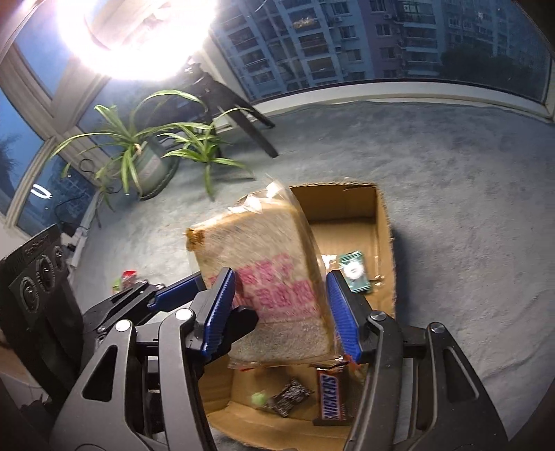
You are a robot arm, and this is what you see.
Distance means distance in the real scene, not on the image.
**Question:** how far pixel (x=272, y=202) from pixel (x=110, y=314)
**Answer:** I'd say 0.152 metres.

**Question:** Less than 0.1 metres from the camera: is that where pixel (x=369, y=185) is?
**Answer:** no

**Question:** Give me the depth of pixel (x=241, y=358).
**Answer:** That's 0.125 metres.

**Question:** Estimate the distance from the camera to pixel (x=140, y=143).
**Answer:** About 0.368 metres.

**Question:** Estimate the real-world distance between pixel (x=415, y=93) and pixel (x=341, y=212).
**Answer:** 0.317 metres

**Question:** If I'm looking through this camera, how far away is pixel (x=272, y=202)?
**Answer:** I'd say 0.119 metres.

